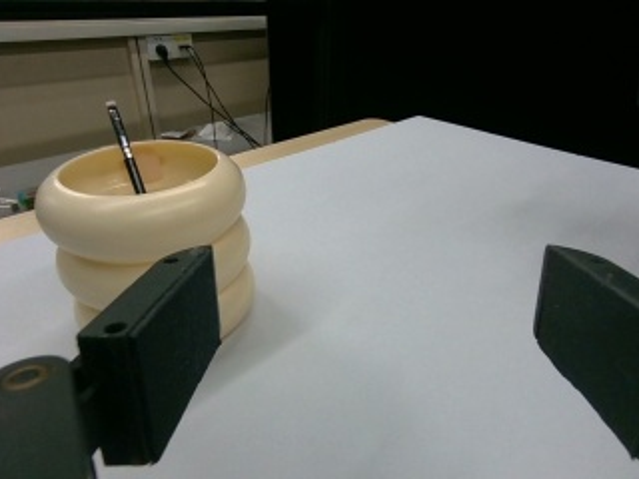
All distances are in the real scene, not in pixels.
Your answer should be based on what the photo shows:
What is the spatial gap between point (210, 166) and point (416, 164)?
0.317 metres

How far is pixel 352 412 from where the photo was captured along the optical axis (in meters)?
0.215

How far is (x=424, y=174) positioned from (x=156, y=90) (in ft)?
4.563

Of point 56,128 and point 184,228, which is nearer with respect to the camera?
point 184,228

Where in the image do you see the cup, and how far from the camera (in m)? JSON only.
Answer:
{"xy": [142, 230], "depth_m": 0.199}

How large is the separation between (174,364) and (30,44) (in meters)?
1.613

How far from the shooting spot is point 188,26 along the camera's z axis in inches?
61.04

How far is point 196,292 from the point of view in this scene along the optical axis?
0.089m

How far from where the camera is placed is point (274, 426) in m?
0.209

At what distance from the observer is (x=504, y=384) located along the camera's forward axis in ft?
0.752

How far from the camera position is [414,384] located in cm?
23.0

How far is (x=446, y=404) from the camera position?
0.219m

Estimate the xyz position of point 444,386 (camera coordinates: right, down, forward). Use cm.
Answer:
(6.7, 7.9, 22.9)

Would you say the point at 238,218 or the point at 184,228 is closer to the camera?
the point at 184,228

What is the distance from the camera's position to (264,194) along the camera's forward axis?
1.433 ft

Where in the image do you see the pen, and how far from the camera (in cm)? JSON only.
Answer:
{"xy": [126, 150], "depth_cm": 25.2}

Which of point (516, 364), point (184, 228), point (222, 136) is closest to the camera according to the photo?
point (184, 228)

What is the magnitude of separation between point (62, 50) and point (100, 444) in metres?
1.633

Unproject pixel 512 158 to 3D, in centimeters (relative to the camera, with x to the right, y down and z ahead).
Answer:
(24.2, -10.1, 52.9)
